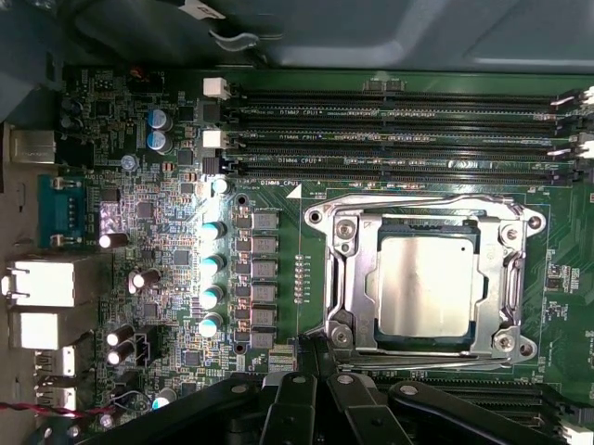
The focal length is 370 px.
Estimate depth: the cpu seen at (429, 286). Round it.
approximately 0.15 m
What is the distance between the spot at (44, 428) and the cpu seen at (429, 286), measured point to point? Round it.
approximately 0.18 m
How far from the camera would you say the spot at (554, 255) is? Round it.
approximately 0.16 m
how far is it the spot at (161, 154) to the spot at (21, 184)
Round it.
approximately 0.05 m
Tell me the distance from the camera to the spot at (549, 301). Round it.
approximately 0.16 m
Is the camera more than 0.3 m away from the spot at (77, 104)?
nope
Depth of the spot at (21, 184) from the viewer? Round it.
approximately 0.14 m
